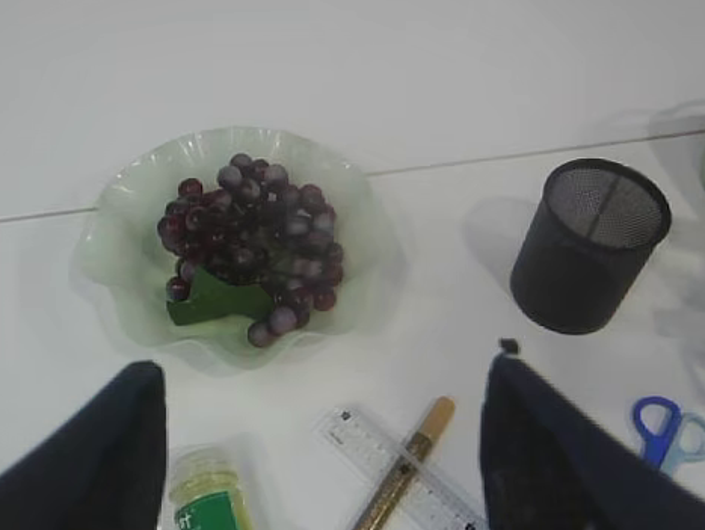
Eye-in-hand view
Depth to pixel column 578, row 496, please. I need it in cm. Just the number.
8.5

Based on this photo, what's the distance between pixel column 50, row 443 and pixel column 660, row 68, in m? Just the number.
0.788

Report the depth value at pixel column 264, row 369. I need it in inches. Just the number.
20.7

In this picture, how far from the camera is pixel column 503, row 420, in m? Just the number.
0.109

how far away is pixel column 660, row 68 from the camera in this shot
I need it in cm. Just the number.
76.4

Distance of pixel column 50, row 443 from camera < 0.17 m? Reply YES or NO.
YES

